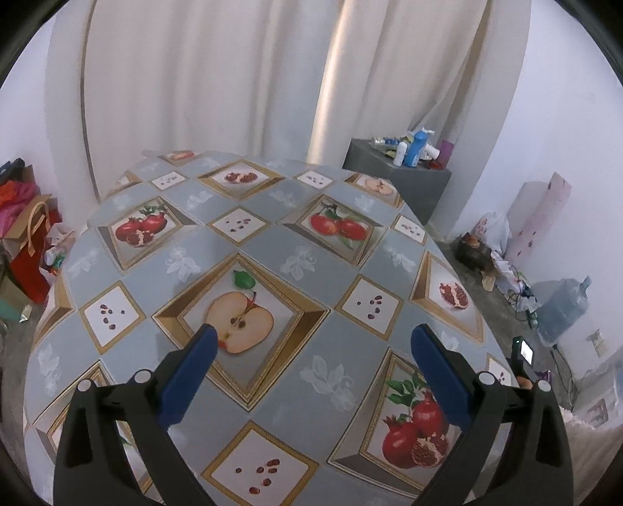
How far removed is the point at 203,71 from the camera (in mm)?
690

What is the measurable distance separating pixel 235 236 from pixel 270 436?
0.234m

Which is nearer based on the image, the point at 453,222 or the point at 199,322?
the point at 199,322

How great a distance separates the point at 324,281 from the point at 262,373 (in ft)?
0.417

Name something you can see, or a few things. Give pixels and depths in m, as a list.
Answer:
- table (273, 241): 0.302 m
- grey cabinet (405, 183): 0.962 m

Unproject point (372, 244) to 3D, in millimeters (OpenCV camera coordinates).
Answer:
(91, -22, 338)

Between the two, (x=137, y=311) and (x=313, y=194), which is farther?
(x=313, y=194)

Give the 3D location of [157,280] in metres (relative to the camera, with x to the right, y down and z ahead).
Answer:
(-0.168, 0.022, 0.223)

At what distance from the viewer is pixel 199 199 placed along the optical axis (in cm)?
34.5

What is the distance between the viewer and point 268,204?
362 mm

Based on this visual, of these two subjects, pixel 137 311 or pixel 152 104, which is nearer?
pixel 137 311

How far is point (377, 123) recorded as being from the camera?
1.043m

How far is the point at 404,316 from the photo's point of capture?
9.97 inches

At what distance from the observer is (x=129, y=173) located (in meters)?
0.374

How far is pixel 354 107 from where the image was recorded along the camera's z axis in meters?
0.904

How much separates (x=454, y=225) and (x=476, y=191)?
0.255 m

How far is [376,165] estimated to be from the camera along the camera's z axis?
930 mm

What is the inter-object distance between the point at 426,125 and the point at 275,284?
56.79 inches
